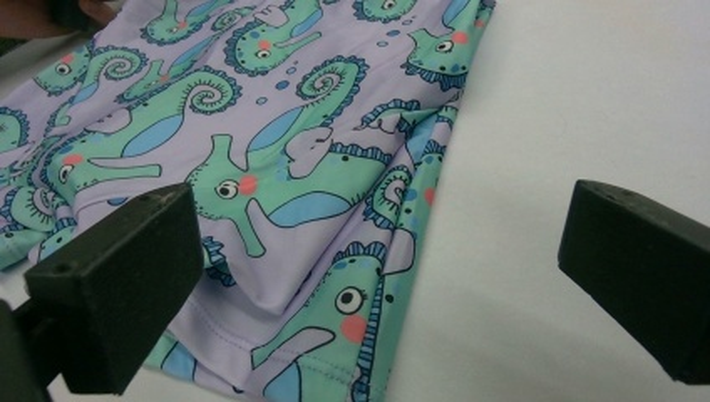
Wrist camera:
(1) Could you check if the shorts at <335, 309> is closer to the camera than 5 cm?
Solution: no
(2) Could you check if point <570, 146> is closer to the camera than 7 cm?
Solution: no
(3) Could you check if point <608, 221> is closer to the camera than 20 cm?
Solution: yes
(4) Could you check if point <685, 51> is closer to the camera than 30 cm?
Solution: yes
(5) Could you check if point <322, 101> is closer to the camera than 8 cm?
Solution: no
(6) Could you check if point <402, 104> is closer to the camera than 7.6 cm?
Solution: no
